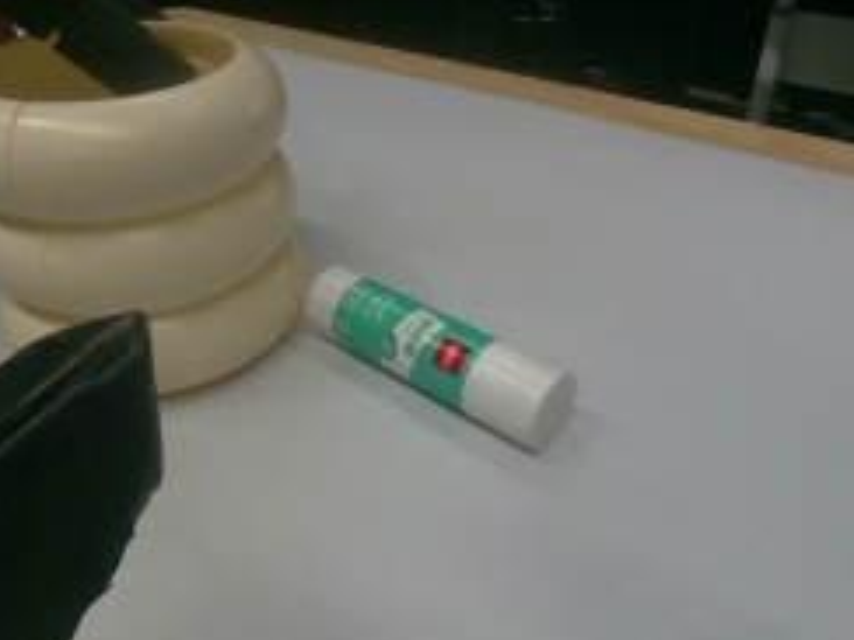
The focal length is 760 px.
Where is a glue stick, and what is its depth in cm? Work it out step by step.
Position in the image: (460, 365)
Edges: (421, 391), (457, 319)
Size in the image = √((457 − 421)² + (391 − 319)²) = 80 px
Real size ≈ 2.6 cm
Distance from the camera = focal length × real size ÷ size in the image = 760 × 2.6 ÷ 80 = 24.7 cm
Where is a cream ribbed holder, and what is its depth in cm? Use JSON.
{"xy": [127, 190], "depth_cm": 20.1}
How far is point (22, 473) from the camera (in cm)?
6.2
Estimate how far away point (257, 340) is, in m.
0.252
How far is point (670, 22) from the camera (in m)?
1.848
